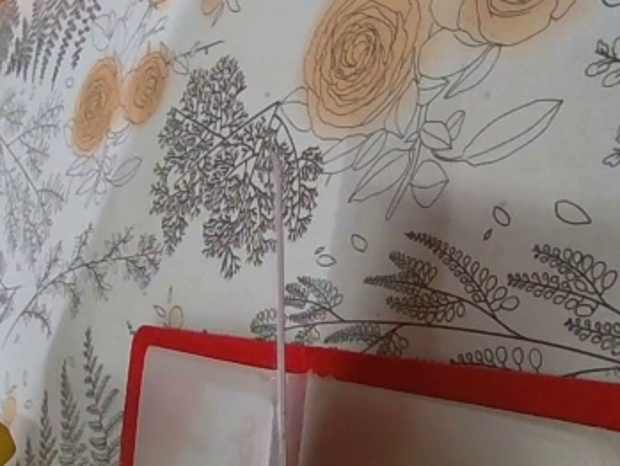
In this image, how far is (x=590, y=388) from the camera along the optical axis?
10.4 cm

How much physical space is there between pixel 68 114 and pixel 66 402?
12.4 centimetres

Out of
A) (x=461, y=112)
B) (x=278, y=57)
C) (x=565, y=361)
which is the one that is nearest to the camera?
(x=565, y=361)

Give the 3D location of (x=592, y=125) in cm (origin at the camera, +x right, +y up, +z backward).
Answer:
(4.6, 1.8, -11.7)

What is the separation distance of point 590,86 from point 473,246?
3.3 cm

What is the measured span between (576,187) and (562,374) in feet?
0.101

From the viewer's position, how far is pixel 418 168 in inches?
5.63

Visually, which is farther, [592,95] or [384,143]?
[384,143]

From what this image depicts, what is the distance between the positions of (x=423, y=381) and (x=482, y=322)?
0.015m

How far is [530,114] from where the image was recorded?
127 mm

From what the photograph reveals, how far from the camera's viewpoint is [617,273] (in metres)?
0.109

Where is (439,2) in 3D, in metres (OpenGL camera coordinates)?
(0.027, 0.048, -0.149)

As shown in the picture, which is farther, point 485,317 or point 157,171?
point 157,171

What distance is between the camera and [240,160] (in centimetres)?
19.1

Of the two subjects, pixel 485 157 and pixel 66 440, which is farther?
pixel 66 440

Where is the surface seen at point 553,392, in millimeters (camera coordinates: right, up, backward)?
(38, -25, -108)

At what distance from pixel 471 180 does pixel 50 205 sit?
20.9 centimetres

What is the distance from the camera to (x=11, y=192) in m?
0.330

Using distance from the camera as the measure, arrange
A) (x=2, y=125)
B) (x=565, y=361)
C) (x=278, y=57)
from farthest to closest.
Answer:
(x=2, y=125), (x=278, y=57), (x=565, y=361)

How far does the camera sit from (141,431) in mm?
185

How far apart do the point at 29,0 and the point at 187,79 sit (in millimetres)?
203

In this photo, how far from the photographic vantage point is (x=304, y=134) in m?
0.172

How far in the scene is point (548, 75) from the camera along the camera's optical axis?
0.126m
